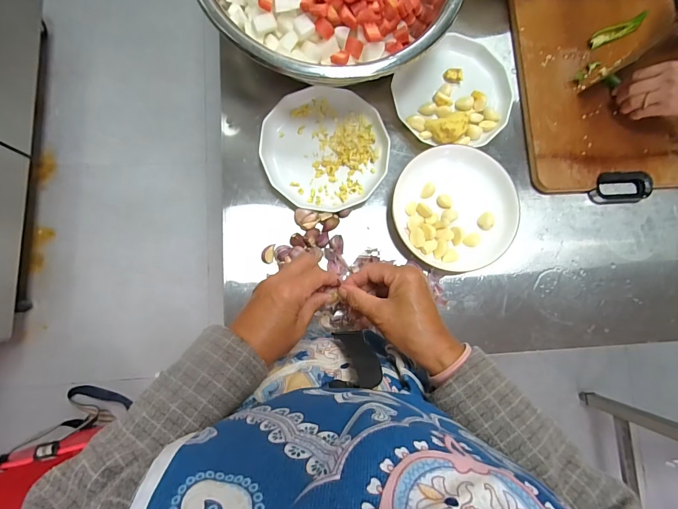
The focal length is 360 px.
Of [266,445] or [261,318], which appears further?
[261,318]

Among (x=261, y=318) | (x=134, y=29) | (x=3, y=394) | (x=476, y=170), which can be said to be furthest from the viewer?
(x=134, y=29)

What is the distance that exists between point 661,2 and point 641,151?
28.3cm

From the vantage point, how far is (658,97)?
1.820 feet

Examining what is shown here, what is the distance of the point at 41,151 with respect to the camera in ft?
4.327

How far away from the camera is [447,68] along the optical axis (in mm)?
621

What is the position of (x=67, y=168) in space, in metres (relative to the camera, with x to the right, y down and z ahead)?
(-0.965, -0.307, 1.280)

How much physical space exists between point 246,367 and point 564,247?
551 mm

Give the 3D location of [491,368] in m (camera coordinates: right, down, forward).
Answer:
(0.143, 0.106, 0.337)

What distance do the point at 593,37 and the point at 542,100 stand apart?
14.8cm

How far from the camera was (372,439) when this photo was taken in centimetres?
18.7

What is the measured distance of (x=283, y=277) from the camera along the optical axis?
369 millimetres

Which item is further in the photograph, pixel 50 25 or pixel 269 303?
pixel 50 25

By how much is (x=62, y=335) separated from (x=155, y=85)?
948mm

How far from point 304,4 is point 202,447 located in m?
0.578

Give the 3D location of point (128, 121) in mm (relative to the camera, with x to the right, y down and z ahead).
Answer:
(-773, -488, 1325)

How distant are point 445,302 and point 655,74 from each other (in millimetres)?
476

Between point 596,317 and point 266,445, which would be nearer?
point 266,445

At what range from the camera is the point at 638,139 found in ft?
2.020

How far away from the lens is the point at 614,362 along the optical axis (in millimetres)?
1408

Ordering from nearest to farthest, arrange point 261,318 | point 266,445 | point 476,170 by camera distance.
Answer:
point 266,445, point 261,318, point 476,170

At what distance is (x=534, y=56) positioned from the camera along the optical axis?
24.24 inches

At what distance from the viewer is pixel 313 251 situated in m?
0.553
